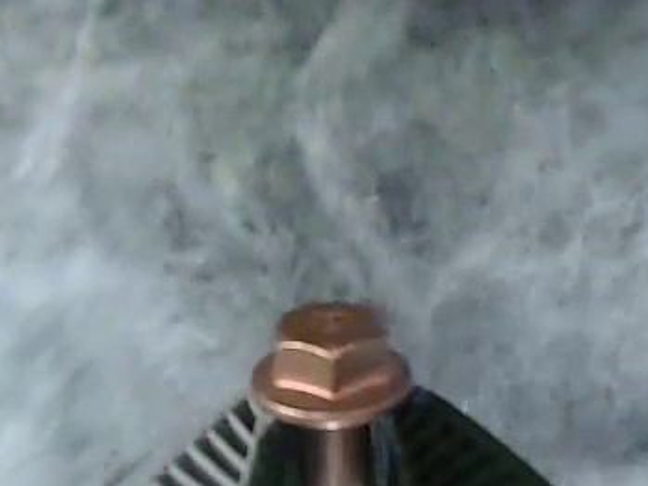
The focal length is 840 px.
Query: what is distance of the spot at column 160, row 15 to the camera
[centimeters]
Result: Maybe 11.4 cm.
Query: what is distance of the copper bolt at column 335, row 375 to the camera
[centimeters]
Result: Maybe 10.6 cm.
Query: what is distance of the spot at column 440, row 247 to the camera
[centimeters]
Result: Maybe 12.0 cm.
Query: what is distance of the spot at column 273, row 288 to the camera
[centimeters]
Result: Maybe 12.3 cm.
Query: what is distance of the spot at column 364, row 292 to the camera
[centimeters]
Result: Maybe 12.2 cm.
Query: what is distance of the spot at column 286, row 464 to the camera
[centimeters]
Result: Maybe 11.0 cm.
